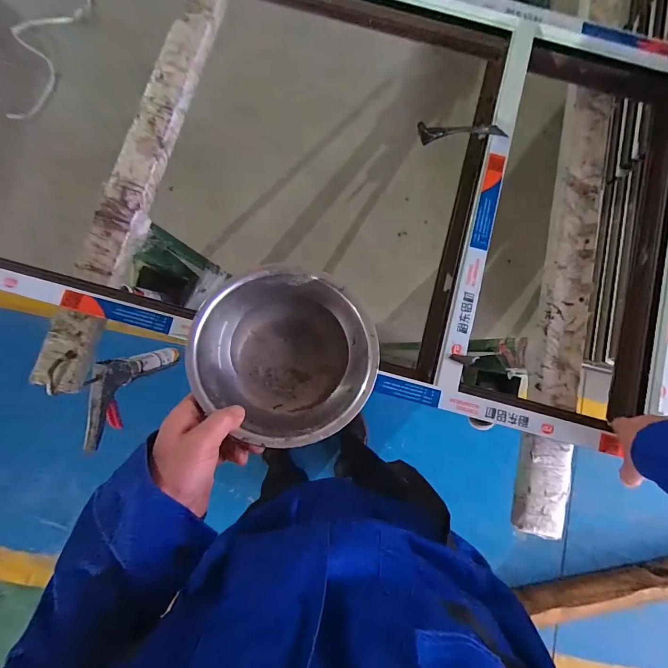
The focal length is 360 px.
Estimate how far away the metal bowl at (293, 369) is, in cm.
41.7
